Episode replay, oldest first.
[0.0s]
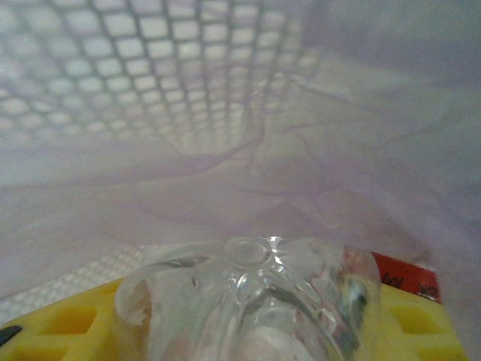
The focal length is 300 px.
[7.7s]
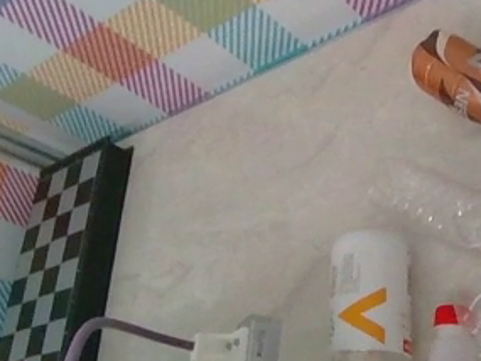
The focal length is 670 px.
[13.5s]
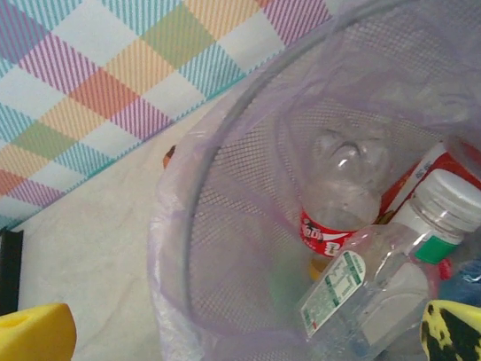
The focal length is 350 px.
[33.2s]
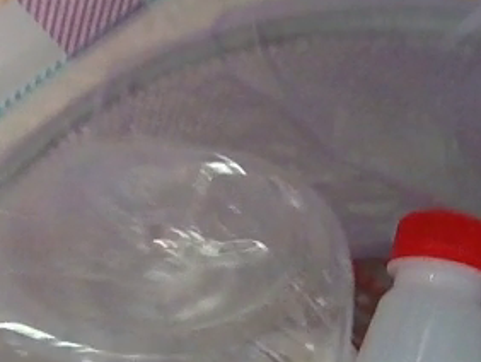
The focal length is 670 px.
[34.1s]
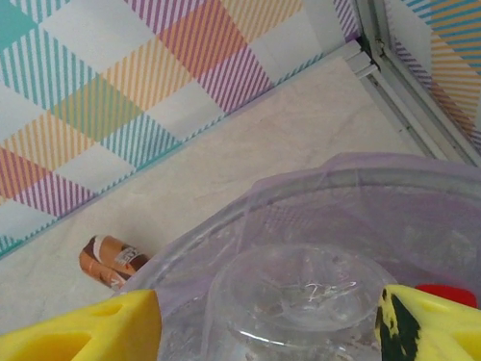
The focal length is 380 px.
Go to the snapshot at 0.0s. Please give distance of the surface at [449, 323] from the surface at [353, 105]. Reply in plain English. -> A string stretched from the surface at [449, 323] to the surface at [353, 105] would measure 19.4cm.
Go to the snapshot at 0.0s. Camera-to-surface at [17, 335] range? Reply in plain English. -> The surface at [17, 335] appears at a camera distance of 6.0cm.
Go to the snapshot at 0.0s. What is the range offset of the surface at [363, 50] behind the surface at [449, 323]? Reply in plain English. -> Along the optical axis, the surface at [363, 50] is offset behind the surface at [449, 323] by 16.3cm.
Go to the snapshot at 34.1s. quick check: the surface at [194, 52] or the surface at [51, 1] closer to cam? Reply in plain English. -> Of the surface at [194, 52] and the surface at [51, 1], nearest the camera position is the surface at [51, 1].
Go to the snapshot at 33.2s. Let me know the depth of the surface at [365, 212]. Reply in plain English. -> Looking through the camera, the surface at [365, 212] is about 24.2cm away.
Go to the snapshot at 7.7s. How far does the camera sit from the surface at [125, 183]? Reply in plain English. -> By my estimate, the surface at [125, 183] is 96.7cm from the camera.
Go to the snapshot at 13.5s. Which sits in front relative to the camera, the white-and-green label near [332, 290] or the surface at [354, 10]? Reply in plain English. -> Comparing the white-and-green label near [332, 290] with the surface at [354, 10], the nearer to the camera is the surface at [354, 10].
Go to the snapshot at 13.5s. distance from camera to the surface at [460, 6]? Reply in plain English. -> Relative to the camera, the surface at [460, 6] sits at a depth of 17.7cm.
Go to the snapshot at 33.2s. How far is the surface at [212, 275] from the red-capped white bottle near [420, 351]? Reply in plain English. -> The direct distance between the surface at [212, 275] and the red-capped white bottle near [420, 351] works out to 7.4cm.
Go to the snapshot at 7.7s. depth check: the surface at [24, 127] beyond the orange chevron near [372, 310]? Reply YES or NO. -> YES.
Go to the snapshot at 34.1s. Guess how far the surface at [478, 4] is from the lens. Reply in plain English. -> Seen from the camera, the surface at [478, 4] lies at a depth of 29.5cm.
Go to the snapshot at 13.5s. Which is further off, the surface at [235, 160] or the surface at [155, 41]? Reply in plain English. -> Of the surface at [235, 160] and the surface at [155, 41], the camera is farther from the surface at [155, 41].
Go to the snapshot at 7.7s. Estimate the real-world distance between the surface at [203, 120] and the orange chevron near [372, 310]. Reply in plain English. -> The actual distance between the surface at [203, 120] and the orange chevron near [372, 310] is close to 45.1cm.
